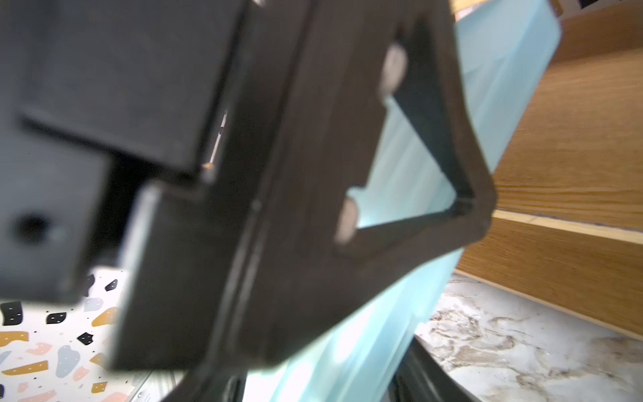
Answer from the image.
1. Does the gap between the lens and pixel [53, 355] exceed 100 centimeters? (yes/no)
no
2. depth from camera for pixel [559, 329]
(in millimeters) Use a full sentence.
From the lens, pixel [559, 329] is about 240 millimeters away.
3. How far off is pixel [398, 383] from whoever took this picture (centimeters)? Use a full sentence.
The camera is separated from pixel [398, 383] by 7.7 centimeters.
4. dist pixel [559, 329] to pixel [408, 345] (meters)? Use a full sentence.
Measured point to point, pixel [559, 329] and pixel [408, 345] are 0.295 meters apart.
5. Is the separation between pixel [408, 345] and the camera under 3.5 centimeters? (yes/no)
no
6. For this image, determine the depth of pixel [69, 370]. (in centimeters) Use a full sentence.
The distance from the camera to pixel [69, 370] is 48.3 centimeters.
